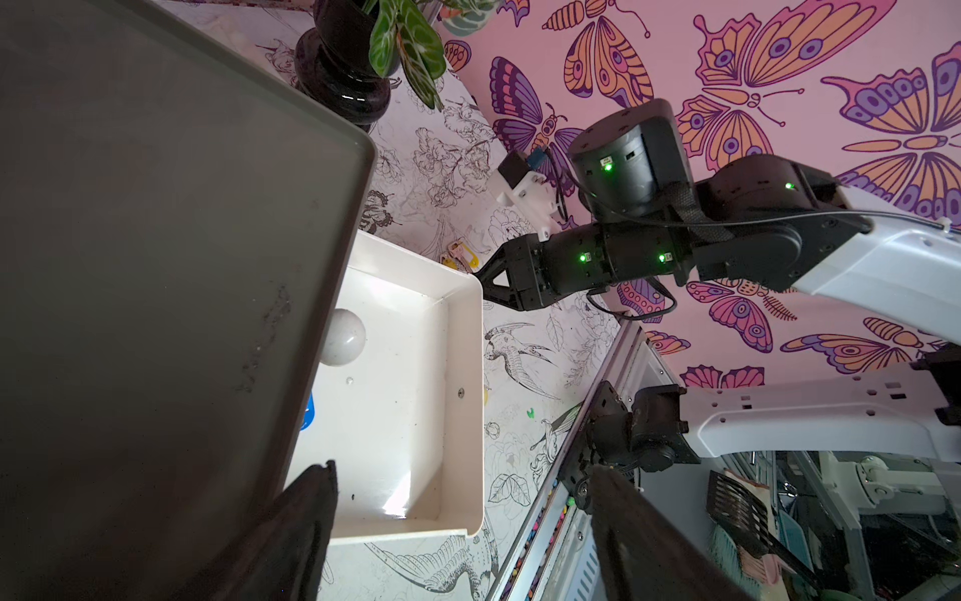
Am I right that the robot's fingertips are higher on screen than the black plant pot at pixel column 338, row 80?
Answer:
no
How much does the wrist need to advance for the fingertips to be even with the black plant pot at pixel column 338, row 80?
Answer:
about 34.9 cm
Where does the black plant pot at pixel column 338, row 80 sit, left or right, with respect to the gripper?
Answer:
left
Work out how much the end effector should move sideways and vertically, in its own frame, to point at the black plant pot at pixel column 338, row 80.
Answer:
13.4 cm left, 11.7 cm up
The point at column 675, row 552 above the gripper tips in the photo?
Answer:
no
